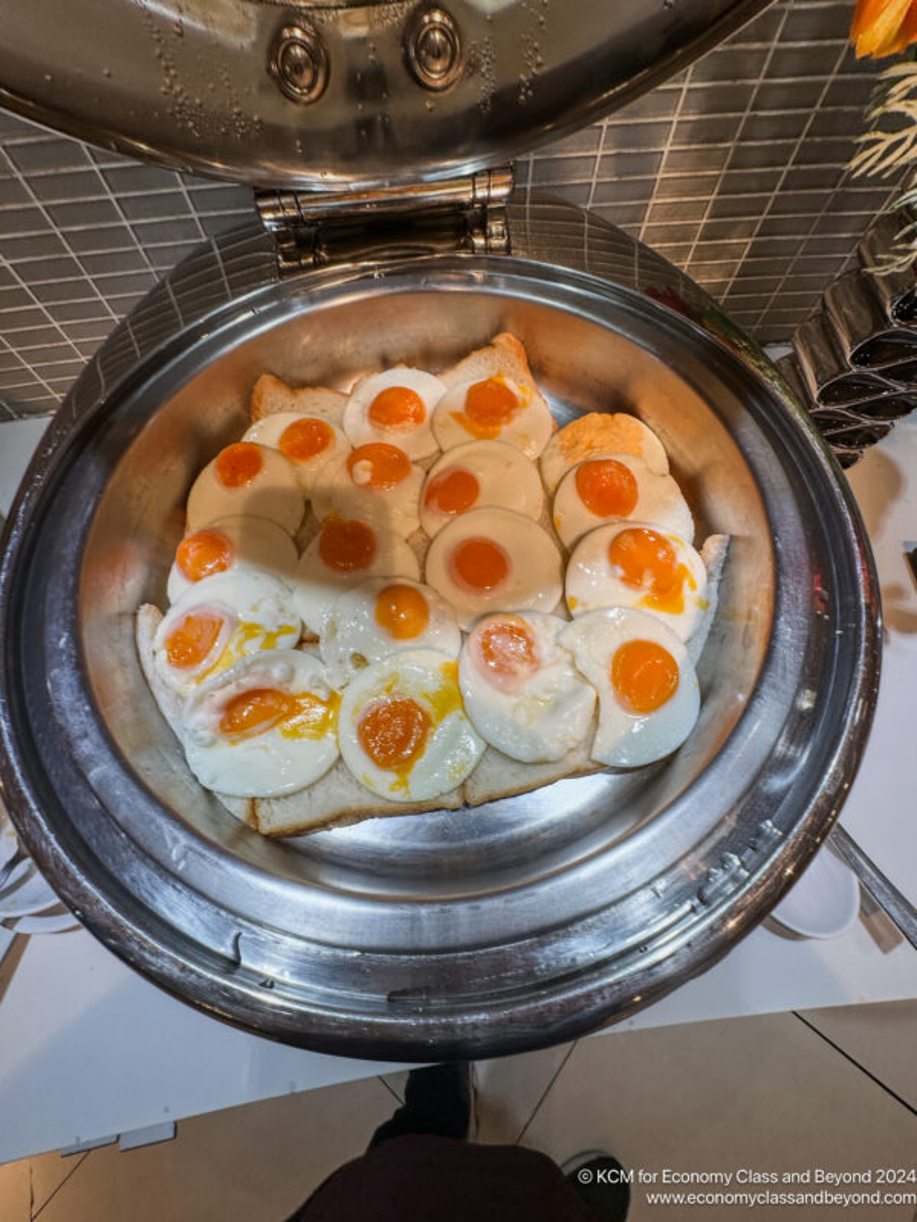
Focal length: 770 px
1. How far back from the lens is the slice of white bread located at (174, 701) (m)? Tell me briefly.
About 0.369 m from the camera.
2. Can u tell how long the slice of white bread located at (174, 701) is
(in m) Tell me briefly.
It comes to about 0.117 m.
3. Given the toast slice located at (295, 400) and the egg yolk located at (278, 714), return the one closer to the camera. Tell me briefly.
Pretty sure it's the egg yolk.
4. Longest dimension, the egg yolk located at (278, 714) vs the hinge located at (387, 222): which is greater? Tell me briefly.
The hinge, I'd say.
